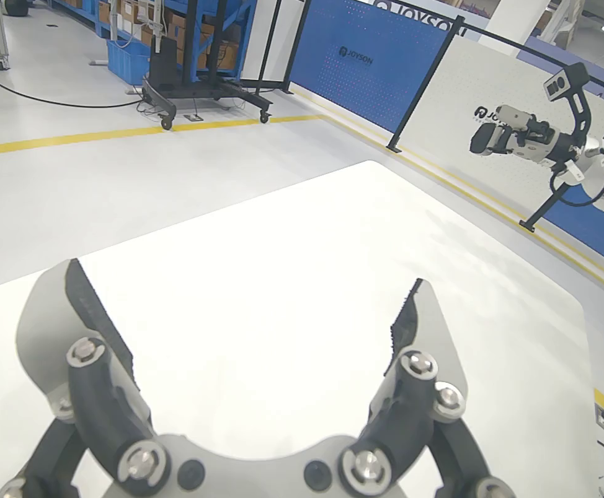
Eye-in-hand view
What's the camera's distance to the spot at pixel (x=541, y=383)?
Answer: 44.0 cm
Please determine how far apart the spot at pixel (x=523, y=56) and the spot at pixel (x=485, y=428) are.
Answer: 337.3 cm
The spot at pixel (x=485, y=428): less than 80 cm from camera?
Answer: yes
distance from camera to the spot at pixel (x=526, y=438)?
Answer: 35.1 cm
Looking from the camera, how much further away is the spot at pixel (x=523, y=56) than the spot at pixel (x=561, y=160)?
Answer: 215.5 cm
